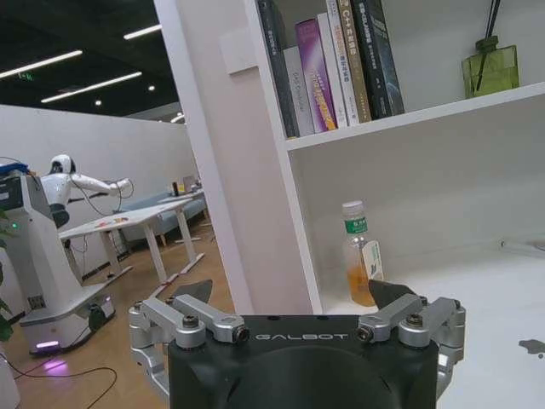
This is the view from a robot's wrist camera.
Question: Along the viewing direction, how far away is the bottle at (x=359, y=263)?
Answer: 0.62 m

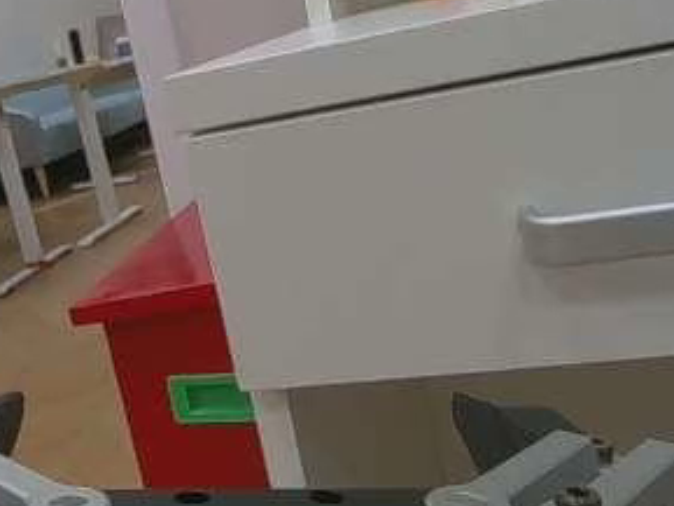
Question: Along the viewing direction, how far away is the long white desk at (x=539, y=152)?
Answer: 0.36 m

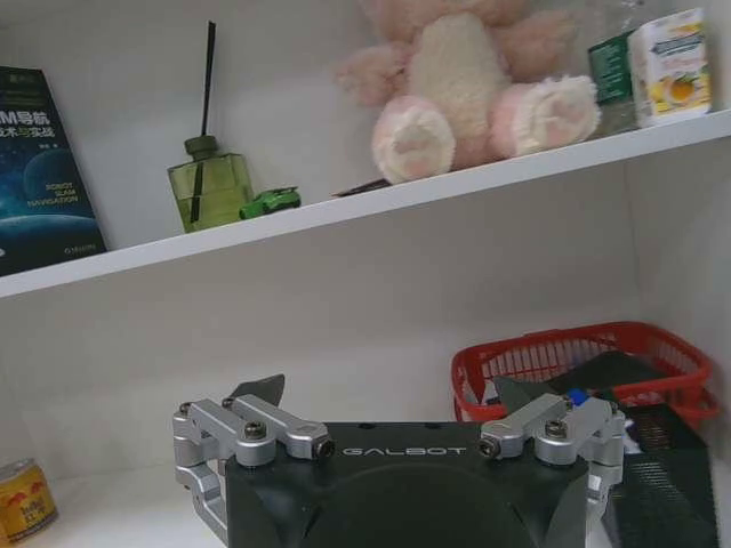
Question: Along the viewing direction, how far away is the spot at pixel (x=67, y=327)?
Answer: 0.67 m

